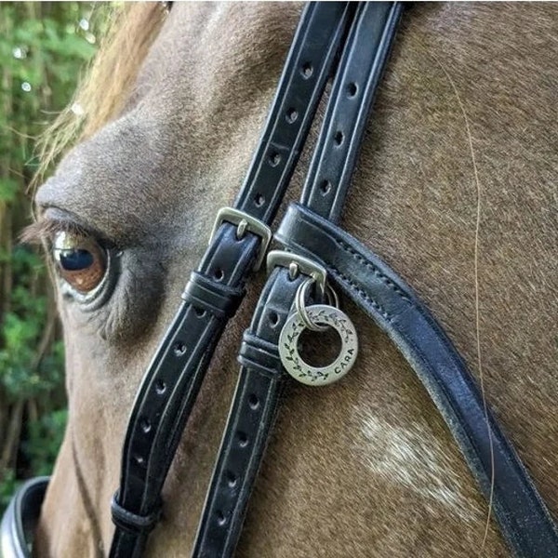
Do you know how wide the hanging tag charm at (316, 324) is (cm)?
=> 2.6 centimetres
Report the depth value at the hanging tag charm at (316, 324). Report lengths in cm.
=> 37.0 centimetres
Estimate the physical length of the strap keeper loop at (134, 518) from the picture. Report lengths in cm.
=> 1.7 centimetres
